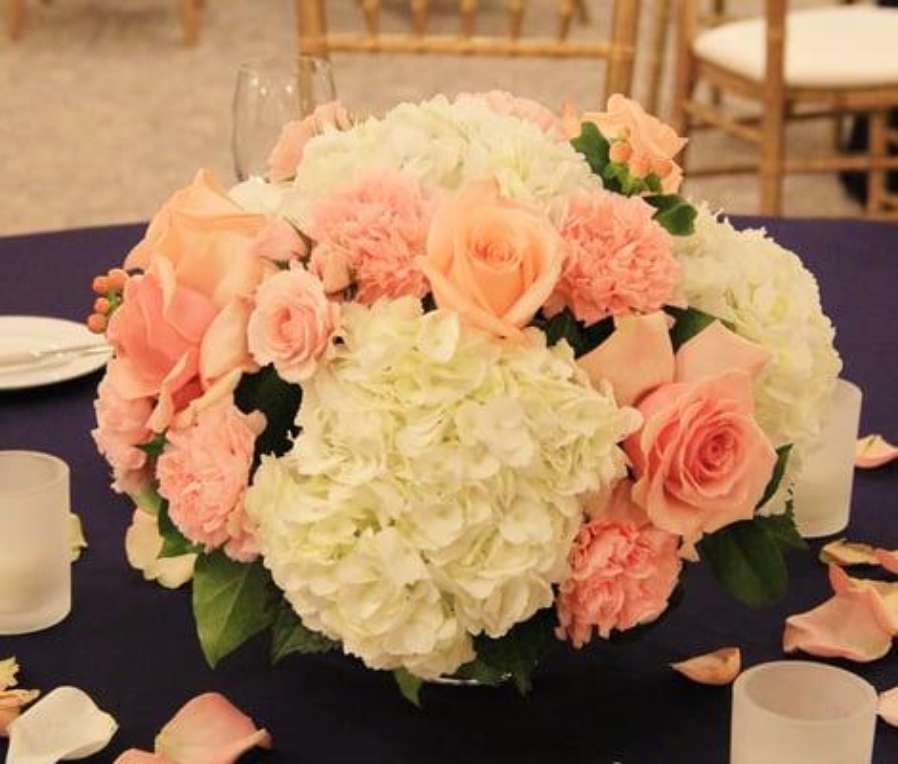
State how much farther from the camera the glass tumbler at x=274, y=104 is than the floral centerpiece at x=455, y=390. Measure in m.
0.57 m.

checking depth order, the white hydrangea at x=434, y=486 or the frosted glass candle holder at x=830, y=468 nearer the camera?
The white hydrangea.

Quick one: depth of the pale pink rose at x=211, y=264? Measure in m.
1.43 m.

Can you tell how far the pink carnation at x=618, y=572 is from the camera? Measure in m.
1.39 m.

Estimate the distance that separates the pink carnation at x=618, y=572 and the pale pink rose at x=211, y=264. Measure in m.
0.22 m.

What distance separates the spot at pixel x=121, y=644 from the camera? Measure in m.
1.52 m.

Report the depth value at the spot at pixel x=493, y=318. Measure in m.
1.36 m.

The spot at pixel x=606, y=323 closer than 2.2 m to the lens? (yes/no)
Yes.

